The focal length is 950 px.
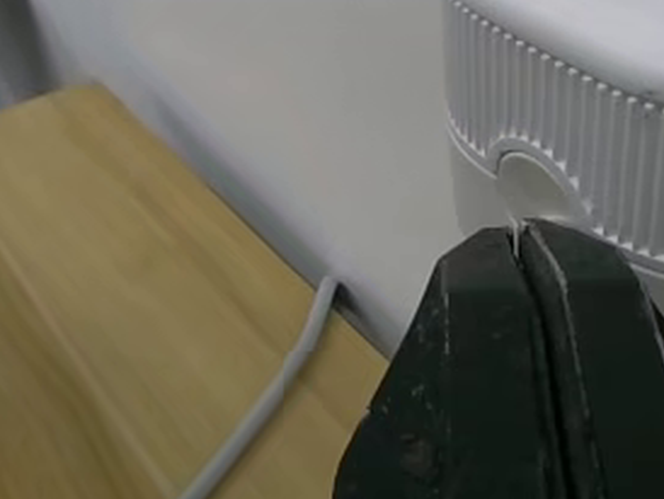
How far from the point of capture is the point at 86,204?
507 mm

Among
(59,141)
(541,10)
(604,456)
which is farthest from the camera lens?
(59,141)

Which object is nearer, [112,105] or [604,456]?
[604,456]

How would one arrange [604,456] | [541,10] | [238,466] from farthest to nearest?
[238,466] > [541,10] > [604,456]

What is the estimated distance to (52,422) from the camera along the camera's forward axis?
1.311ft

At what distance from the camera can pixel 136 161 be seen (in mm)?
535

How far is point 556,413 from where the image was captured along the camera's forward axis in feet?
0.230

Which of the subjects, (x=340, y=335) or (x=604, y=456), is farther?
(x=340, y=335)

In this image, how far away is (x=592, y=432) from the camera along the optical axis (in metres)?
0.065

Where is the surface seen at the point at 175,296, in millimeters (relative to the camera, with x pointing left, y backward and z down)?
(70, -447, 21)

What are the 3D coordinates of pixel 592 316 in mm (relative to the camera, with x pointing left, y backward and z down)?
(-22, -79, 6)

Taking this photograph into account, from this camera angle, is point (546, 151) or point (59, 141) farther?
point (59, 141)

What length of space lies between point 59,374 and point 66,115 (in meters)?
0.209

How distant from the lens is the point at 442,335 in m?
0.081

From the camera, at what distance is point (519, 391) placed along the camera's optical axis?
70 millimetres

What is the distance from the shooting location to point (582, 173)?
0.304 feet

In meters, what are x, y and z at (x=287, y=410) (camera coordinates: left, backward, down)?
(0.016, -0.392, 0.064)

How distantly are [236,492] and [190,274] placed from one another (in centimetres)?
12.4

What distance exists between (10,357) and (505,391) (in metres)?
0.390

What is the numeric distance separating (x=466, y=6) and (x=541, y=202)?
0.023 m

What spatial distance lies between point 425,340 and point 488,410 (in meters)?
0.015

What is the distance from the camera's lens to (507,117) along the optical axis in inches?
4.14
